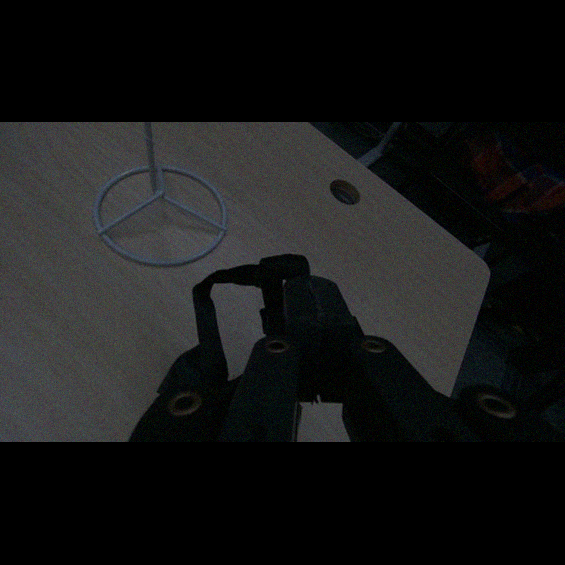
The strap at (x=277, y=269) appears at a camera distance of one hundred twenty-seven millimetres.
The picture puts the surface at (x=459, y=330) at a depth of three hundred sixty-nine millimetres.
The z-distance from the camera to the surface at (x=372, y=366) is sixty-four millimetres.
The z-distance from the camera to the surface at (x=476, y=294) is four hundred eleven millimetres.
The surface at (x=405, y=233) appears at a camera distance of four hundred twenty-seven millimetres.
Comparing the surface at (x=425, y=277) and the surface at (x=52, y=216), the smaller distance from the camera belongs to the surface at (x=52, y=216).
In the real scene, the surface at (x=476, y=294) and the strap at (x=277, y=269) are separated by three hundred ninety-nine millimetres, point to point.
